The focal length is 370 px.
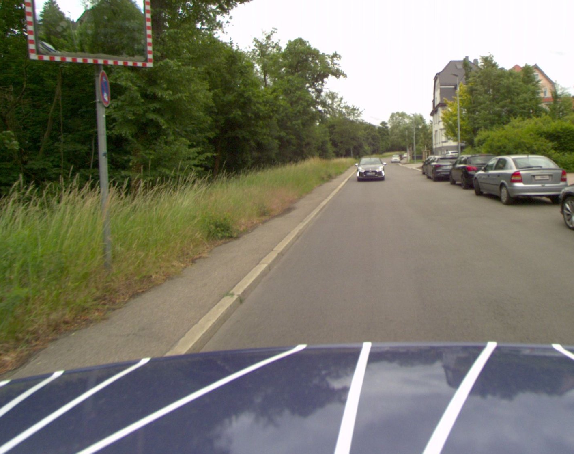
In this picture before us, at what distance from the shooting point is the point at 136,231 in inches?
235

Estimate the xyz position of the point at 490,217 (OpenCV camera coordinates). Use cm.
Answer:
(515, -14, 865)

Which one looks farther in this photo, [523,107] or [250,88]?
[523,107]

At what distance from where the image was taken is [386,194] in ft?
50.0

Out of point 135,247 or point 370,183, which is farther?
point 370,183

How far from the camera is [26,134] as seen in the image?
18.1 meters

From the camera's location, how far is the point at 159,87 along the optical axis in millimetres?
8703

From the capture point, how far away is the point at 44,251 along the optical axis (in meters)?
5.68

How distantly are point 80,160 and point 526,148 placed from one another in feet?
73.9

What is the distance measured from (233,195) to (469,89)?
105ft

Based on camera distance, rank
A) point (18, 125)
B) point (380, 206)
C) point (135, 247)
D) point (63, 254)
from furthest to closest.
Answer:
1. point (18, 125)
2. point (380, 206)
3. point (135, 247)
4. point (63, 254)

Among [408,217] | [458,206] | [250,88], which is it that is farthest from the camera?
[250,88]

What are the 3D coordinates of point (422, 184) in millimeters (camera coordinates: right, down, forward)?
(7190, -2093, 18636)

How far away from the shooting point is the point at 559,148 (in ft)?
62.7

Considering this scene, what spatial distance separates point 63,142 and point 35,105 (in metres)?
1.99

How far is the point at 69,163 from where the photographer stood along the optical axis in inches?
688

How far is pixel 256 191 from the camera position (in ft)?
42.1

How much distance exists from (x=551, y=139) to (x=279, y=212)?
18.6 meters

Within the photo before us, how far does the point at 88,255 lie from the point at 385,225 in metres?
6.05

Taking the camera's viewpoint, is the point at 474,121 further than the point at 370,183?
Yes

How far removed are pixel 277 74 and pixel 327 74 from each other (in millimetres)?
6617

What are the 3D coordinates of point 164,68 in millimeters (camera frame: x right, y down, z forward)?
(-2600, -3464, 8317)

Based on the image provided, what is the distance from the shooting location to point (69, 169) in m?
17.2
